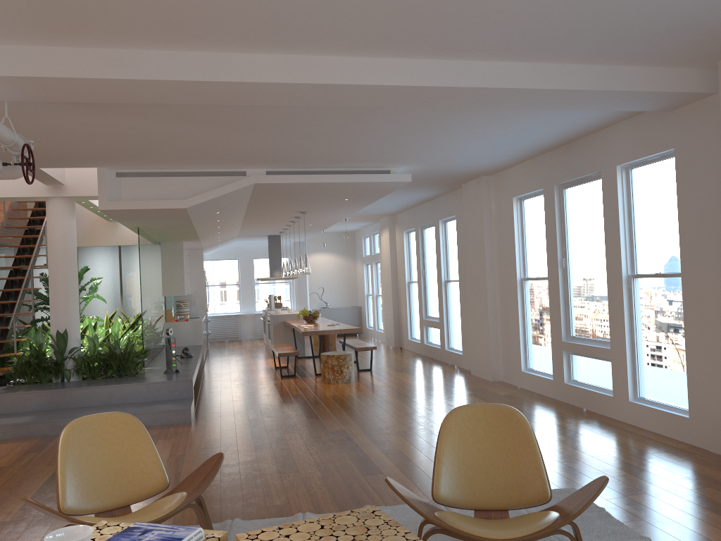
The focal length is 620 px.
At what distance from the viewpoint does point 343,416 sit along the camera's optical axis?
6490 mm

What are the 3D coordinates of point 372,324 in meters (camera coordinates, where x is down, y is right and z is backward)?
(1.33, 0.30, -15.46)

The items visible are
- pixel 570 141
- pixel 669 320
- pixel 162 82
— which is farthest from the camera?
pixel 570 141

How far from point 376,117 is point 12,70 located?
8.50ft

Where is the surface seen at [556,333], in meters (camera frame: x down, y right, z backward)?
(0.69, 2.13, -6.80)

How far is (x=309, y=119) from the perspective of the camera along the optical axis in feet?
16.3

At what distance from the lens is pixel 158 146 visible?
5.66 m

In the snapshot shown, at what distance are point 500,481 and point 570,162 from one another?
13.9 ft

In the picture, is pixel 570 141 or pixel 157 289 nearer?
pixel 570 141

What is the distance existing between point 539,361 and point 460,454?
4548mm

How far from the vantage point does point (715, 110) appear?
4.51m

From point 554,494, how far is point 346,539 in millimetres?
2251

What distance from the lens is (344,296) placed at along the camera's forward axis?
54.4ft

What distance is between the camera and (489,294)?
8226mm

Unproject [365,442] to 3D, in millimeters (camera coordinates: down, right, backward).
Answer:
(1491, 40, -5432)

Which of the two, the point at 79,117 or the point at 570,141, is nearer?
the point at 79,117

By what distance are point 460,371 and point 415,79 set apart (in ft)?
19.6

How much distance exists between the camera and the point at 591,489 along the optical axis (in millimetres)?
2622

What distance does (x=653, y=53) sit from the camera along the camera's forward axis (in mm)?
4095

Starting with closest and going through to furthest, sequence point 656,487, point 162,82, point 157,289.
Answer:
point 162,82 < point 656,487 < point 157,289

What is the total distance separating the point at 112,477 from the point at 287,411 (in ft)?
12.0

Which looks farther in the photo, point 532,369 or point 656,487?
point 532,369

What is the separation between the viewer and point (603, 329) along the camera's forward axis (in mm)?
6090
